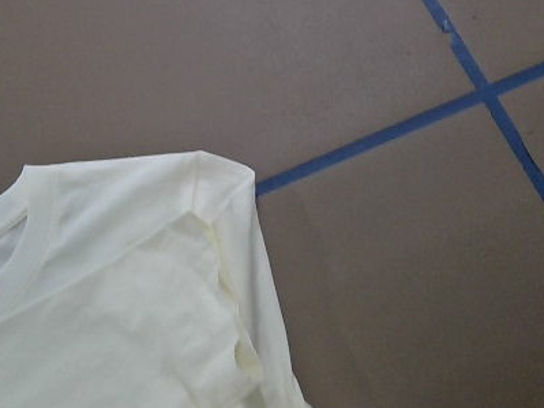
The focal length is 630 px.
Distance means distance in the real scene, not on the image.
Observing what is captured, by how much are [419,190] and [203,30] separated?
205 mm

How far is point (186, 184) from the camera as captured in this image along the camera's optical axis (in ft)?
1.460

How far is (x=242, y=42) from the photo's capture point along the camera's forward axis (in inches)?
18.90

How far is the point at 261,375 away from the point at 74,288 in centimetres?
14.2

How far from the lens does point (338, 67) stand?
1.530 ft

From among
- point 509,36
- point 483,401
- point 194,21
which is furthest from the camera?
point 194,21

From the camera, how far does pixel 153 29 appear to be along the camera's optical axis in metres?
0.492

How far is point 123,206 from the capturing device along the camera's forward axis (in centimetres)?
44.7

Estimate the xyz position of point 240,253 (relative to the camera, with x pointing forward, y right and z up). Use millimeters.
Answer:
(426, -21, -33)

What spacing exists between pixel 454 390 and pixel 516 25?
259 millimetres

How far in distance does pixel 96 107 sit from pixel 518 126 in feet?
1.001

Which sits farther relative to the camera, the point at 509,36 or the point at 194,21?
the point at 194,21

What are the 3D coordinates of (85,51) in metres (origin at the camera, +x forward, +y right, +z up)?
(0.492, -0.149, 0.122)

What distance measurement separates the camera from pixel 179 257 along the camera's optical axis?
16.78 inches

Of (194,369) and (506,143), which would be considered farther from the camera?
(506,143)

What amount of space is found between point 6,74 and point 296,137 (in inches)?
9.52

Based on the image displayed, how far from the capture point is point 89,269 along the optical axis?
0.434 meters

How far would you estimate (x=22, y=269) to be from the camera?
0.439 meters

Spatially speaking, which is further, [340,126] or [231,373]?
[340,126]

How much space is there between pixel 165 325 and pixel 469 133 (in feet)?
0.799

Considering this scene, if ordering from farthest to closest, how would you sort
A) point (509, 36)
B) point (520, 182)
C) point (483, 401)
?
point (509, 36) → point (520, 182) → point (483, 401)

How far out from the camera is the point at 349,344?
40.6cm

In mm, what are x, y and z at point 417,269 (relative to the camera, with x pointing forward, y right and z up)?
(417, 94, -42)
